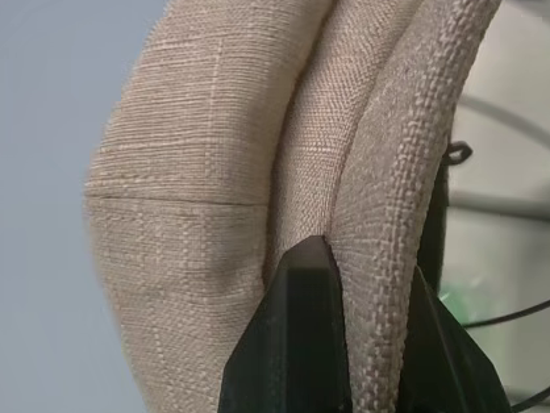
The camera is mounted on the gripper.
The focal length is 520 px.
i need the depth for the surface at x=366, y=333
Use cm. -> 6.3
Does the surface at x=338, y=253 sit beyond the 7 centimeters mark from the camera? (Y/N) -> Y
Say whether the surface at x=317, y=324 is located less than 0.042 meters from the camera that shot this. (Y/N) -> N
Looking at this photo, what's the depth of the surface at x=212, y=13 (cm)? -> 11.1
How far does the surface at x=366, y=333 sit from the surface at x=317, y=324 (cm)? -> 0.6
